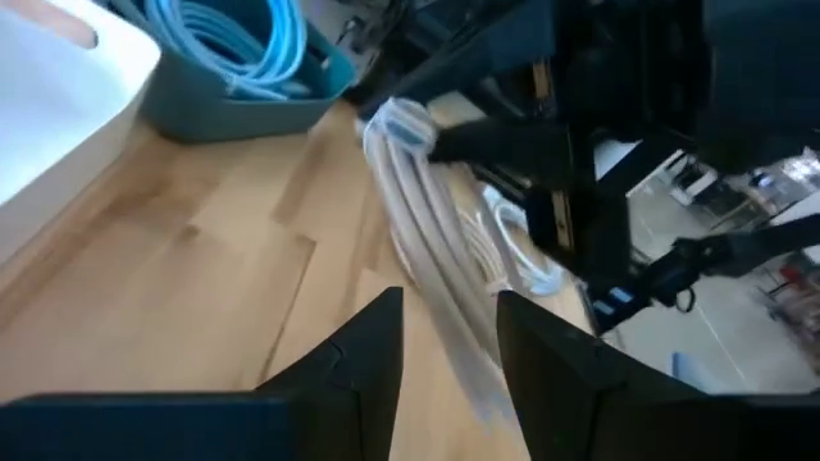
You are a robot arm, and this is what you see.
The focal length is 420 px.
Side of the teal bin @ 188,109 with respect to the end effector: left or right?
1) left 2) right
1) left
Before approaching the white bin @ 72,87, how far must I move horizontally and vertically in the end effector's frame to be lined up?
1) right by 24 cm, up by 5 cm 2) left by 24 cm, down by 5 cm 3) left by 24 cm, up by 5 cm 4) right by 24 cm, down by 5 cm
3) left by 24 cm, up by 5 cm
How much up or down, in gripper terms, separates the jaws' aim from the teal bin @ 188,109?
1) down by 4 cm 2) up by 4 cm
2) up by 4 cm
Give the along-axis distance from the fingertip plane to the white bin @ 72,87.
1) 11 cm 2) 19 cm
2) 19 cm
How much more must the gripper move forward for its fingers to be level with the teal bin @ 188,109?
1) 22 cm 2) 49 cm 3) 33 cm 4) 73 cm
1) 22 cm
